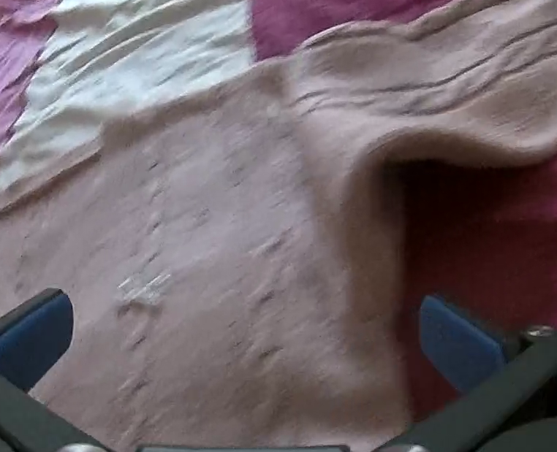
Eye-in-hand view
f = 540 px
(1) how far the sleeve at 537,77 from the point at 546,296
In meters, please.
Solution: It's about 0.107 meters.
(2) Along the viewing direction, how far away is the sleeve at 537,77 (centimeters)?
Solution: Close to 22.5 centimeters.
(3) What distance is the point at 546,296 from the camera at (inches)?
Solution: Roughly 7.0 inches from the viewpoint.
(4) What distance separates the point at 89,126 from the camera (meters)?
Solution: It's about 0.424 meters away.
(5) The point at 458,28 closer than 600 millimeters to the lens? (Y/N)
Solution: Y.
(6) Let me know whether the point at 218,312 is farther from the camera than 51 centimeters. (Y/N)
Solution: N.
